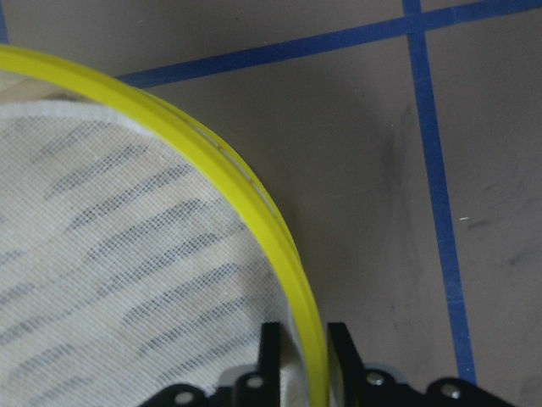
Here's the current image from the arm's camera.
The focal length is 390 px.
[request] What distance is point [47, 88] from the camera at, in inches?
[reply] It's about 5.3 inches away.
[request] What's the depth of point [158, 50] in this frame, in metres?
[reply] Maybe 0.227 metres.
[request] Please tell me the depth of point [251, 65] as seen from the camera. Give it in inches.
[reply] 8.8 inches, roughly.
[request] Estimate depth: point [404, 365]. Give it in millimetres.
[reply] About 230 millimetres from the camera.
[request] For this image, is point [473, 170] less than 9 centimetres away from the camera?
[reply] No
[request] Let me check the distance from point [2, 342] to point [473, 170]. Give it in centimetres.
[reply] Roughly 24.4 centimetres.
